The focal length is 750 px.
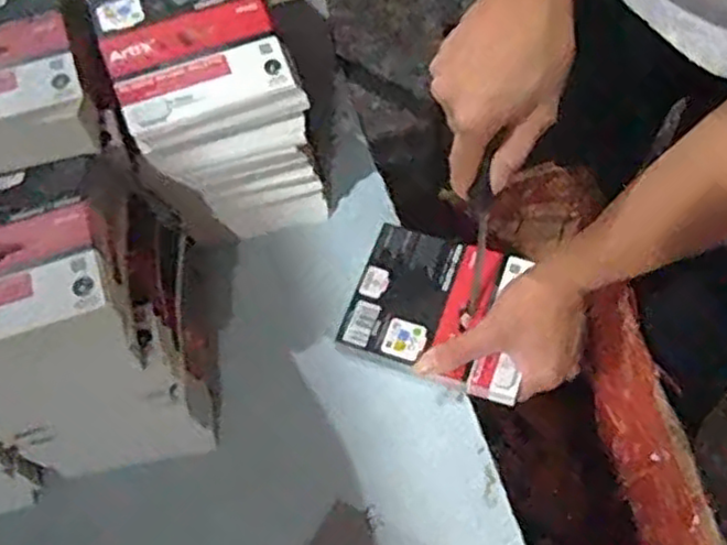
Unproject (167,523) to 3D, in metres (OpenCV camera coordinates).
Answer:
(-0.122, 0.159, 0.485)

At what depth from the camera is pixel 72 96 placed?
467 mm

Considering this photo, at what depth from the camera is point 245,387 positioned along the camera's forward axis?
520 mm

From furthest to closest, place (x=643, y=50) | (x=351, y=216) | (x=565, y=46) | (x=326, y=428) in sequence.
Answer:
(x=643, y=50) → (x=351, y=216) → (x=326, y=428) → (x=565, y=46)

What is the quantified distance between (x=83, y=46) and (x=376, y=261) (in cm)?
22.5

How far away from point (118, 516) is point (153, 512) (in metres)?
0.021

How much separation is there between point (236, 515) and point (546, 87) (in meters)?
0.324

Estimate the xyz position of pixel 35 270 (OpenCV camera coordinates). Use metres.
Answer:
(-0.165, 0.000, 0.407)

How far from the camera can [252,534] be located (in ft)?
1.582

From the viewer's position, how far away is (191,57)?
1.560ft

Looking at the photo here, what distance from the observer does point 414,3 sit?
1459 mm

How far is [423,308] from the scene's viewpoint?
0.525 m

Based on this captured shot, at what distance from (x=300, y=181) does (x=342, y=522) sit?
9.28 inches

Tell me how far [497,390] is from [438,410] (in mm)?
43

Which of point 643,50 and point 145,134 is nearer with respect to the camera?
point 145,134

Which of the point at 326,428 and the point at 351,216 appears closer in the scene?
the point at 326,428

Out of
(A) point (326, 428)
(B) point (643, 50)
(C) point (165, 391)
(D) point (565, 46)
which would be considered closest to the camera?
(D) point (565, 46)

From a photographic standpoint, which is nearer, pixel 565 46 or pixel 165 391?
pixel 565 46

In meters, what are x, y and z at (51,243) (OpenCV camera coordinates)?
(-0.159, -0.014, 0.413)

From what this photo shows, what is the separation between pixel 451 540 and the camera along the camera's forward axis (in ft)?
1.549

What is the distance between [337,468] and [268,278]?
0.148m

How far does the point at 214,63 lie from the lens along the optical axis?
1.560 ft

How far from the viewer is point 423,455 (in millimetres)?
497
